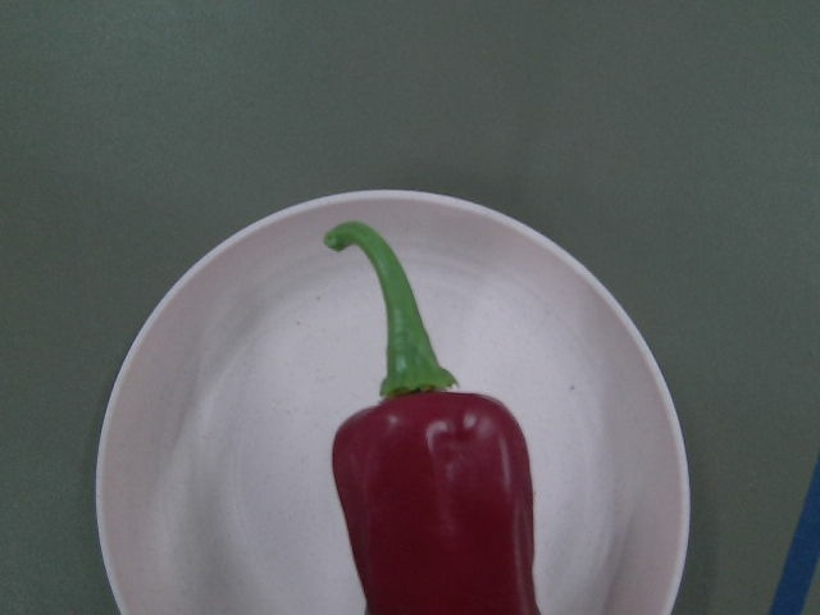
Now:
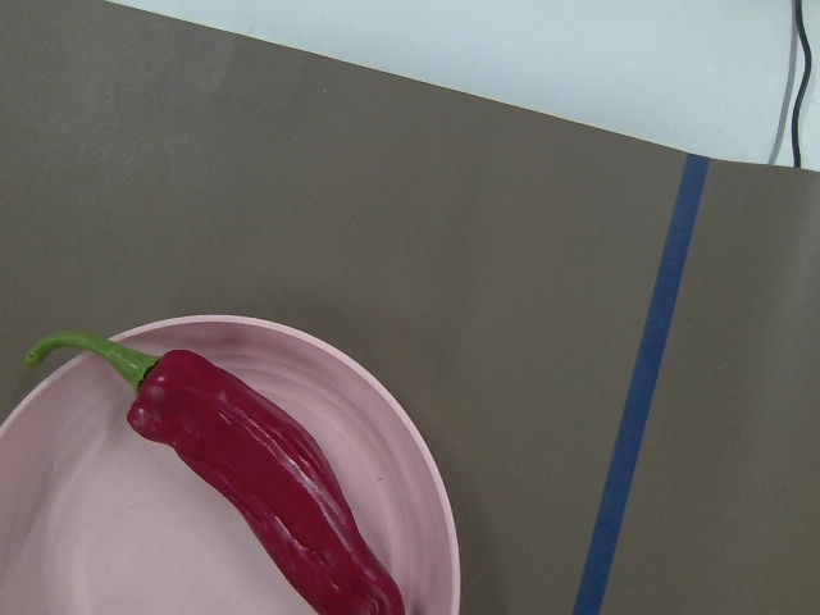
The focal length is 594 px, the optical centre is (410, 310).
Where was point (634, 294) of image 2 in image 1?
out of view
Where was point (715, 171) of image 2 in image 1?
out of view
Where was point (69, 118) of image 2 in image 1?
out of view
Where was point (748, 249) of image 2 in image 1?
out of view
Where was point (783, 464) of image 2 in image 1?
out of view
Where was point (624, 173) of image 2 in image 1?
out of view
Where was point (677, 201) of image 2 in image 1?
out of view
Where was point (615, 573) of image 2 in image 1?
out of view
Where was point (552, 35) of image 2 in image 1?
out of view
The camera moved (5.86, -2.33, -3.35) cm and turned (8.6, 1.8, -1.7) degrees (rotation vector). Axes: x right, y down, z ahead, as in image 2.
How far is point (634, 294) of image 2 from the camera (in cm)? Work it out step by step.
In image 1: out of view, so can't triangulate
Depth ≈ 26.1 cm
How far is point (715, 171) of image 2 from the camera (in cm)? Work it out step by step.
In image 1: out of view, so can't triangulate
Depth ≈ 27.1 cm
